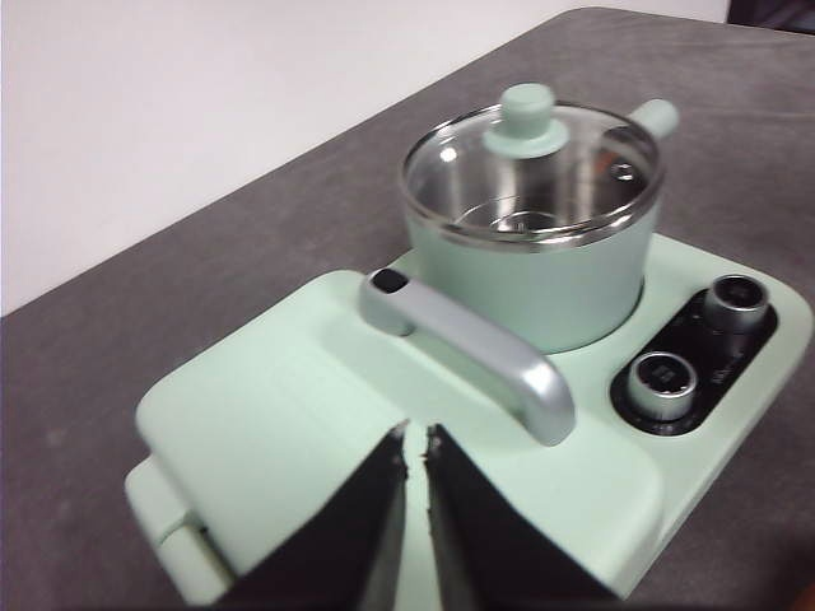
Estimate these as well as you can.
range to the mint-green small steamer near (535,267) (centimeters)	31
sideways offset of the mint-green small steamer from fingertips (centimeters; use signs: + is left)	-6
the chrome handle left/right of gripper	right
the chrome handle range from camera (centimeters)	28
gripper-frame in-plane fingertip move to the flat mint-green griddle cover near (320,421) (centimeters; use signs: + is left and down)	(5, 10)
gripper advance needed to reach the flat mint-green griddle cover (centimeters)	16
